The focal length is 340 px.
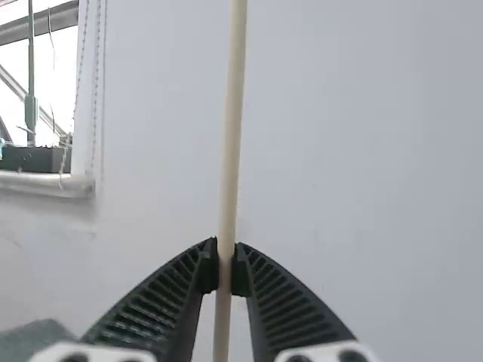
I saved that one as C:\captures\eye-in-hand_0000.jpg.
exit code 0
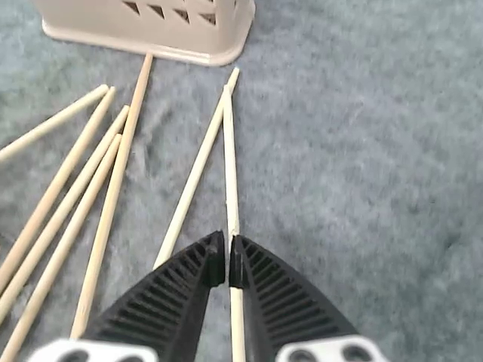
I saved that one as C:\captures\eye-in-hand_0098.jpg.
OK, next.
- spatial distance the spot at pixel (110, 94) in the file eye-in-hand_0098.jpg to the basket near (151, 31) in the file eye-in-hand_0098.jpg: 1.9 inches
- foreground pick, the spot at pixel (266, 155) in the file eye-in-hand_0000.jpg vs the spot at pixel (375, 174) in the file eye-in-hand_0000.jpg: the spot at pixel (375, 174) in the file eye-in-hand_0000.jpg
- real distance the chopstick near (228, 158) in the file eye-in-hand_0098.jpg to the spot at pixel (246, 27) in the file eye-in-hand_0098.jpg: 3.9 inches
